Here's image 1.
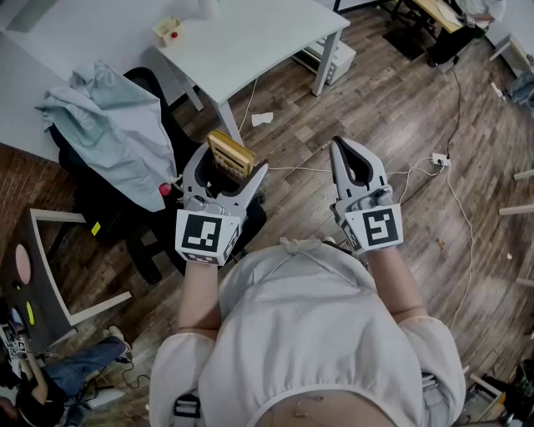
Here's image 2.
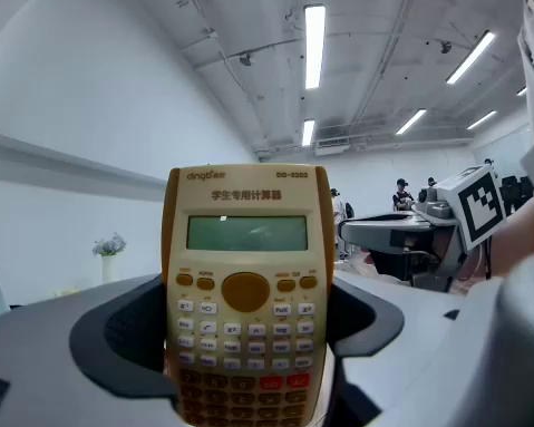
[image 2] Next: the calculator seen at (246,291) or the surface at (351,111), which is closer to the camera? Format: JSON {"answer": "calculator seen at (246,291)"}
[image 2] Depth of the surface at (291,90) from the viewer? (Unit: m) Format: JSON {"answer_m": 2.78}
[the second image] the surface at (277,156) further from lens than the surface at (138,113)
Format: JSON {"answer": true}
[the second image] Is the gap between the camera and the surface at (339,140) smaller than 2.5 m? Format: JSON {"answer": false}
